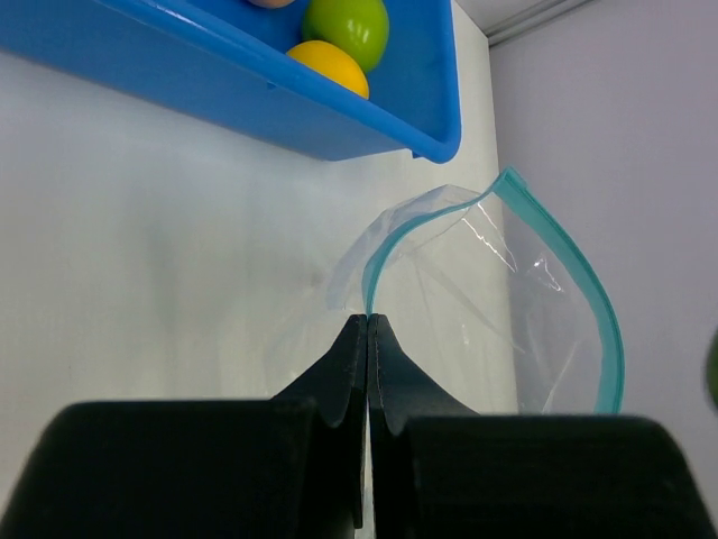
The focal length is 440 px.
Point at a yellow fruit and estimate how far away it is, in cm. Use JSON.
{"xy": [322, 56], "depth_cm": 33.8}
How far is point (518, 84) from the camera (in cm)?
81.3
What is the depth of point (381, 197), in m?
0.50
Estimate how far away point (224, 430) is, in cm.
3.3
